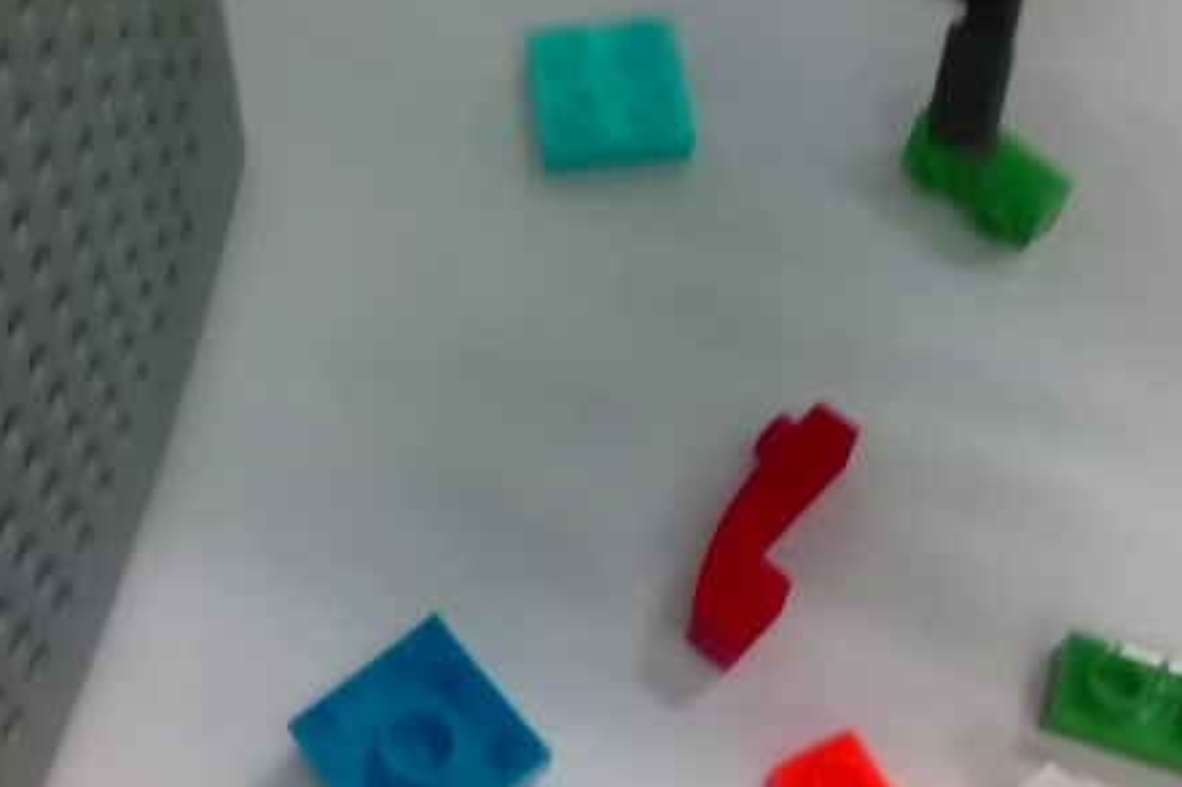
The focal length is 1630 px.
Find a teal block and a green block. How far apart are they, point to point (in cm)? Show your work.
Teal block: at (611, 92), depth ≈ 33.4 cm
Green block: at (989, 181), depth ≈ 31.8 cm
Offset in the image plane ≈ 7.4 cm
Depth offset = 33.4 − 31.8 = 1.6 cm
Distance = √(offset in the image plane² + depth offset²) = √(7.4² + 1.6²) = 7.6 cm
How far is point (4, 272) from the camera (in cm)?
21.2
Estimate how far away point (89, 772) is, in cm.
27.8
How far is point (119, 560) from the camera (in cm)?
27.9
